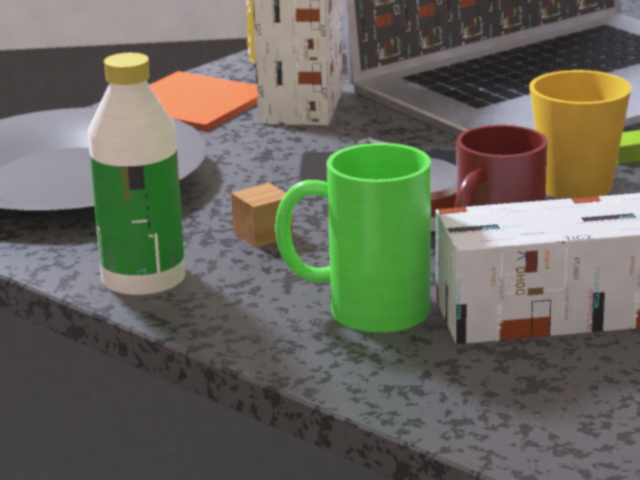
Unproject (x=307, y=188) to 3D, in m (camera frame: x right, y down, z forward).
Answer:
(-0.008, -0.035, 1.125)

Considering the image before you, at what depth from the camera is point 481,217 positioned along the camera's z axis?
1.130 meters

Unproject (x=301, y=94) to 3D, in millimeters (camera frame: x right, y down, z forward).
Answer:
(-16, -130, 1491)

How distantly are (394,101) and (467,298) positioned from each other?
0.459 meters

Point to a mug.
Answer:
(371, 236)

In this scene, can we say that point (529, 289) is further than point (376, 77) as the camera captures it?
No

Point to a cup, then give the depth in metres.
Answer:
(580,129), 1.294 metres

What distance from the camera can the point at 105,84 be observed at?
4.005m

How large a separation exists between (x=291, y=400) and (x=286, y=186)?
34.9 centimetres

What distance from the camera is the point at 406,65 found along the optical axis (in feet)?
5.260

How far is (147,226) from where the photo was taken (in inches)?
46.26

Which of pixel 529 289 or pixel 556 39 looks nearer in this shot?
pixel 529 289

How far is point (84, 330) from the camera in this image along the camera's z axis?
1.182 metres

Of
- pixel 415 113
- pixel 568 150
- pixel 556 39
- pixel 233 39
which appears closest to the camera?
pixel 568 150

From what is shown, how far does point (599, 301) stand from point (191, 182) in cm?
41.1

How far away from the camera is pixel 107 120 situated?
1154mm

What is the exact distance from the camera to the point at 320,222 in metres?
1.304

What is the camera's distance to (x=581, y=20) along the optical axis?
5.641 ft

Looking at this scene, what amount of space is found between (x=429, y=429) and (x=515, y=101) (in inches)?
22.14
